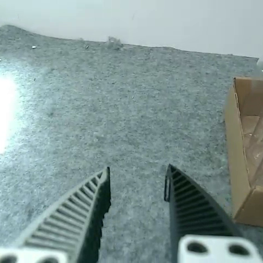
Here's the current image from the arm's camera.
How far from the camera would you say the pale wall near 154,22 is? About 42.5 centimetres
How far off is the box near 255,203 from whoever took this picture? About 18.5 centimetres
Next: the point at 160,220 or the point at 84,34, which is closer to the camera? The point at 160,220
What's the camera's distance to the point at 51,60? About 43.0 centimetres
